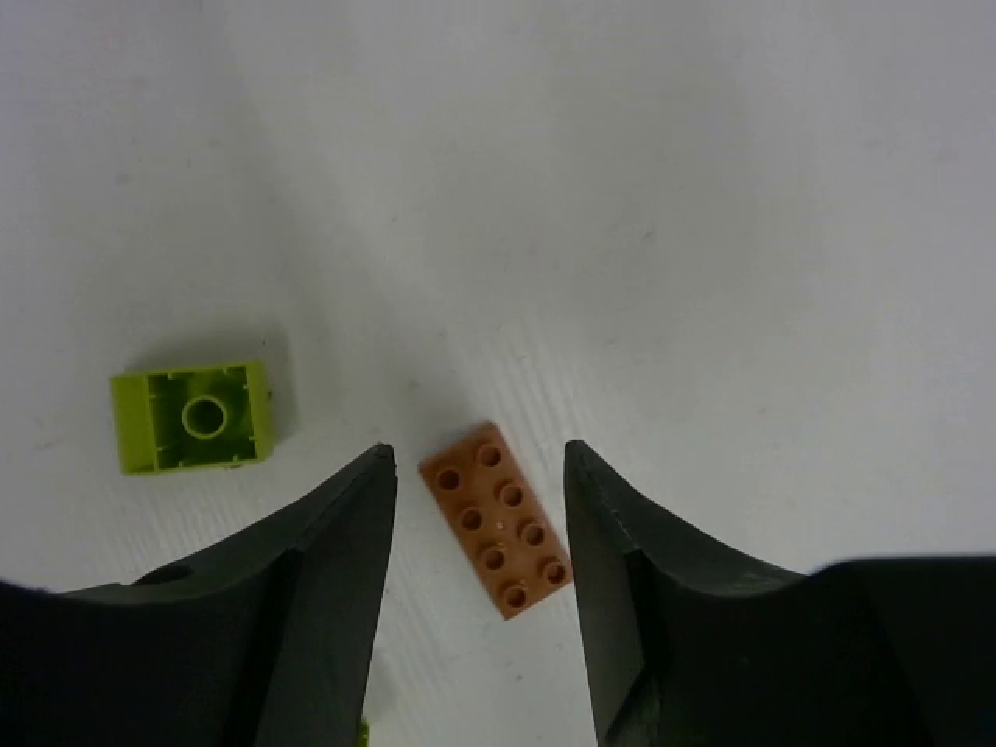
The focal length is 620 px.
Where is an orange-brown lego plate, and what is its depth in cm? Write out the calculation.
Pixel: (498, 519)
Edges: (454, 443), (542, 598)
Span in the image = √((542 - 454)² + (598 - 443)²) = 178 px
True span ≈ 6.5 cm
Depth = focal length × true span / span in the image = 620 × 6.5 / 178 = 22.6 cm
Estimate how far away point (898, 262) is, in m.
0.246
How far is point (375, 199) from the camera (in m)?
0.212
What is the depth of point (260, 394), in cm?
19.6
